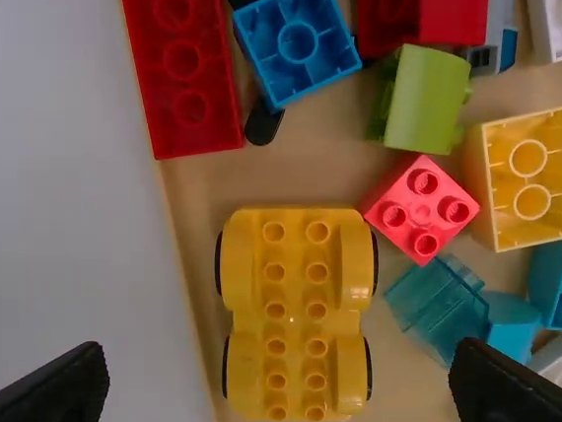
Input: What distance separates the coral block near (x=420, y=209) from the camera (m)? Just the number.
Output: 0.148
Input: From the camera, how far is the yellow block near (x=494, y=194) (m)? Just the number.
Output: 0.149
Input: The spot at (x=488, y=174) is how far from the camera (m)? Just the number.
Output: 0.143
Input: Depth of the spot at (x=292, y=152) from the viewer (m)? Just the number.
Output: 0.164
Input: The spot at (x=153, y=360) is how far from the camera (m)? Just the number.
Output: 0.188
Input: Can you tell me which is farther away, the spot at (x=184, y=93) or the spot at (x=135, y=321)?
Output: spot at (x=135, y=321)
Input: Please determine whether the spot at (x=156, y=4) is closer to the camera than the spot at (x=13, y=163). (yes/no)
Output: yes
